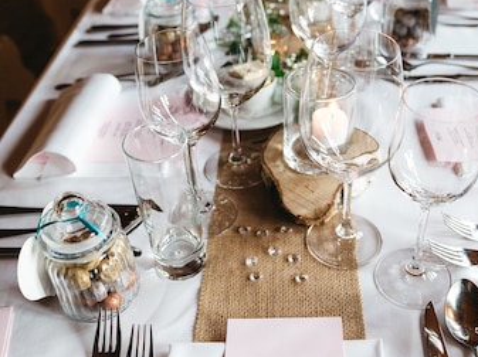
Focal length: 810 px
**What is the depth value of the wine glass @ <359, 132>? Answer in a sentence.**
The estimated depth of the wine glass @ <359, 132> from the camera is 28.6 inches.

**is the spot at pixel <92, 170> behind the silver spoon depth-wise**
Yes

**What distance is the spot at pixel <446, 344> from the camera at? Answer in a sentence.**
The spot at pixel <446, 344> lies at roughly 24.7 inches from the camera.

